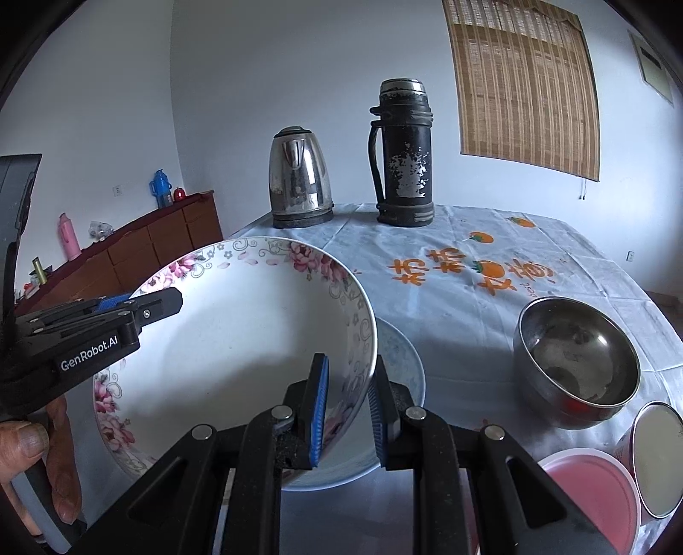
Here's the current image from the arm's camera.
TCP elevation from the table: 8 centimetres
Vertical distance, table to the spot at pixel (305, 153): 17 centimetres
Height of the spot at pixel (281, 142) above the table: 20 centimetres
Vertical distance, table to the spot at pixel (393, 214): 2 centimetres
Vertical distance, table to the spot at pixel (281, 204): 5 centimetres
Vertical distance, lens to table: 18 centimetres
